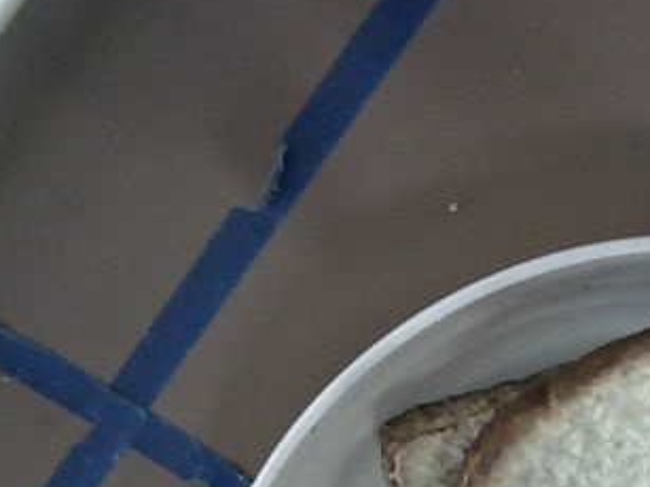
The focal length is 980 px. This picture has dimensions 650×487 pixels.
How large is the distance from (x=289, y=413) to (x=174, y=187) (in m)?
0.06

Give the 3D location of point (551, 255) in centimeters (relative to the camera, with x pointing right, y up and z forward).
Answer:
(4.9, -0.2, 21.1)

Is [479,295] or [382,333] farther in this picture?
[382,333]

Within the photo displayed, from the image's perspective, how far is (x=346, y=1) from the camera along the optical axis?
0.675ft

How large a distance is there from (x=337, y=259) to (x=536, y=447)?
0.06 meters

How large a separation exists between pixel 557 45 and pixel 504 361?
69 mm

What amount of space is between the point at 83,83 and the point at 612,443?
0.424ft

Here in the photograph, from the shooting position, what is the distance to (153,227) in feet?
0.70

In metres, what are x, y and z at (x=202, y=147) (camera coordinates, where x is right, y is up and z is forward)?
(-0.025, 0.020, 0.212)

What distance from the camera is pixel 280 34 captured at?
0.21 m

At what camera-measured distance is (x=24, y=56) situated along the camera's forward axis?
208mm

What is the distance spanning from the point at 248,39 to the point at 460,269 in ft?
0.21

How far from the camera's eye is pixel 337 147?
0.21m

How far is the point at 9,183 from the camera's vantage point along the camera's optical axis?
0.21 metres

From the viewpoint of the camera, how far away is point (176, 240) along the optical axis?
21.5cm

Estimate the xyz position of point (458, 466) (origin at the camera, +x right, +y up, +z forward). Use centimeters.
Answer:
(2.8, -4.7, 20.3)

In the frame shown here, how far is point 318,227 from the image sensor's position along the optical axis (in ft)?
0.70

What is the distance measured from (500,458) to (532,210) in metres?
0.06

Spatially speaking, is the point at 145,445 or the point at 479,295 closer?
the point at 479,295

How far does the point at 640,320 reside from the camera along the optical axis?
215 millimetres
